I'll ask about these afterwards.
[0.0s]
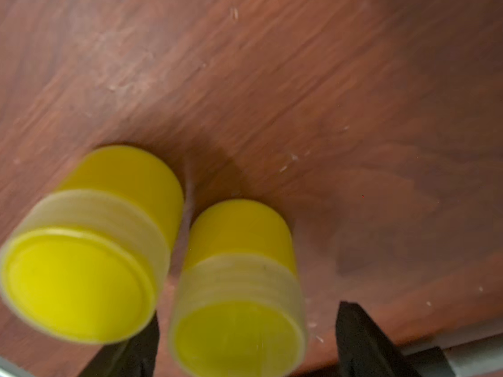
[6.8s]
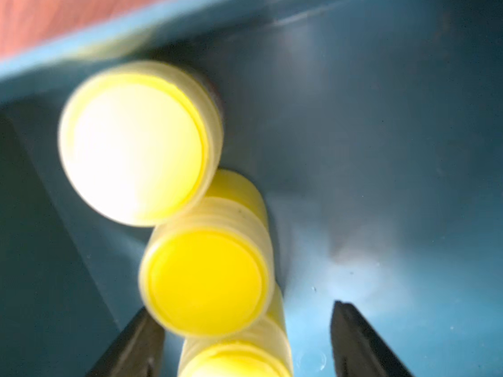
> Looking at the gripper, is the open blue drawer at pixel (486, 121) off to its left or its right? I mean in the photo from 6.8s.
The open blue drawer at pixel (486, 121)? right.
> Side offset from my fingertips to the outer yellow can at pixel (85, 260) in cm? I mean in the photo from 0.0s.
Close to 3.5 centimeters to the left.
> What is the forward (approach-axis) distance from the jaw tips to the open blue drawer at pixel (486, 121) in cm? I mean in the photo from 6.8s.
I'd say 3.2 centimeters.
